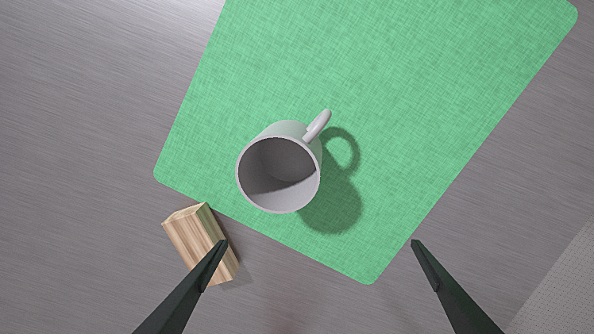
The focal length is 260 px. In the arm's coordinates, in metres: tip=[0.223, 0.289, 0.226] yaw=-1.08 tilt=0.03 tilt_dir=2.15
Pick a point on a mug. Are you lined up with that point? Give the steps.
Mug: at (283, 165)
Where the gripper would land: (325, 151)
Offset right in the image: about -0.054 m
Offset up in the image: about -0.018 m
Image right, in the arm's axes = (cos(yaw), sin(yaw)) = (cos(-1.08), sin(-1.08)) = (0.471, -0.882)
Image up, in the arm's axes = (-sin(yaw), cos(yaw)) = (0.882, 0.471)
Move = offset right * image right + offset up * image up = -0.054 * (0.471, -0.882) + (-0.018) * (0.882, 0.471) = (-0.041, 0.039) m
New position = tip + move = (0.223, 0.289) + (-0.041, 0.039) = (0.182, 0.328) m
Length of the move = sqrt((-0.041)^2 + 0.039^2) = 0.057 m
Lined up (within 0.02 m)? 0.057 >= 0.02, so no
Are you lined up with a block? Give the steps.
Block: at (198, 239)
Where the gripper would land: (325, 151)
Offset right in the image: about -0.160 m
Offset up in the image: about -0.110 m
Image right, in the arm's axes = (cos(yaw), sin(yaw)) = (cos(-1.08), sin(-1.08)) = (0.471, -0.882)
Image up, in the arm's axes = (-sin(yaw), cos(yaw)) = (0.882, 0.471)
Move = offset right * image right + offset up * image up = -0.160 * (0.471, -0.882) + (-0.110) * (0.882, 0.471) = (-0.172, 0.089) m
New position = tip + move = (0.223, 0.289) + (-0.172, 0.089) = (0.051, 0.378) m
Length of the move = sqrt((-0.172)^2 + 0.089^2) = 0.194 m
Lined up (within 0.02 m)? 0.194 >= 0.02, so no
